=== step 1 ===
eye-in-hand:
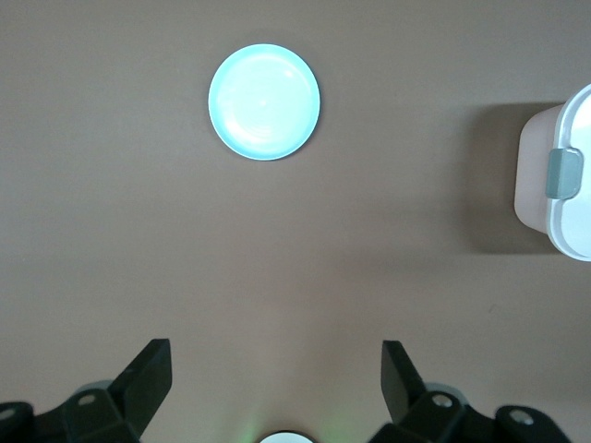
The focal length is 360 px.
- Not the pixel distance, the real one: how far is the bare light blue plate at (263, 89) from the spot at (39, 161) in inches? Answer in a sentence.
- From the bare light blue plate at (263, 89) to the spot at (39, 161) it is 16.7 inches.
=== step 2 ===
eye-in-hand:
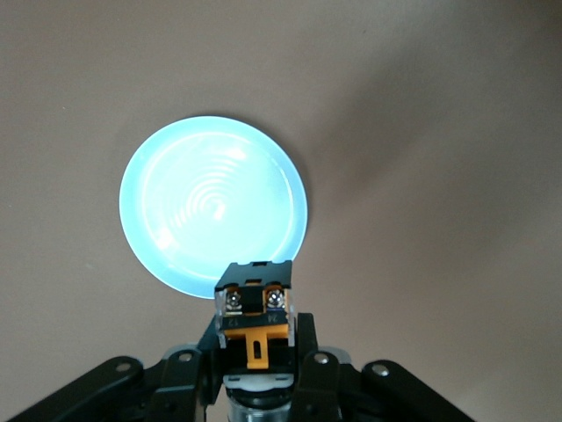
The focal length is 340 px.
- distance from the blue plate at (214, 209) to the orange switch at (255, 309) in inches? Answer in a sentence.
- Measured in 3D, the distance from the blue plate at (214, 209) to the orange switch at (255, 309) is 9.1 inches.
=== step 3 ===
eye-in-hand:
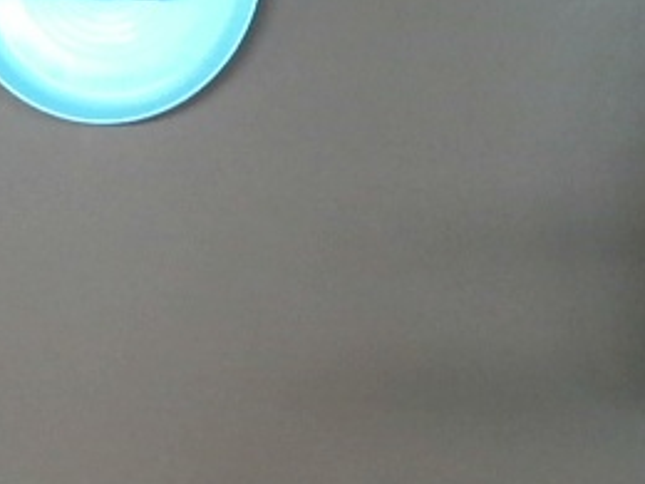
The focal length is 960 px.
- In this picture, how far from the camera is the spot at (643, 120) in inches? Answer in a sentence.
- From the viewpoint of this photo, the spot at (643, 120) is 23.8 inches away.
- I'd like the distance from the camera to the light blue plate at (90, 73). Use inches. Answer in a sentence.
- Seen from the camera, the light blue plate at (90, 73) lies at a depth of 22.6 inches.
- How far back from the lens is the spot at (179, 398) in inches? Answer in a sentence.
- The z-distance from the camera to the spot at (179, 398) is 23.9 inches.
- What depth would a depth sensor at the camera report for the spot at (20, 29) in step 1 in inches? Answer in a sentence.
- The spot at (20, 29) in step 1 is at a depth of 23.6 inches.
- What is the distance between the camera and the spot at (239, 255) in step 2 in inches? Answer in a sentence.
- The distance from the camera to the spot at (239, 255) in step 2 is 14.2 inches.
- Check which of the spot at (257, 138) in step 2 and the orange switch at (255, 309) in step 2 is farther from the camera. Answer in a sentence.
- Looking at the spot at (257, 138) in step 2 and the orange switch at (255, 309) in step 2, the one further back is the spot at (257, 138) in step 2.
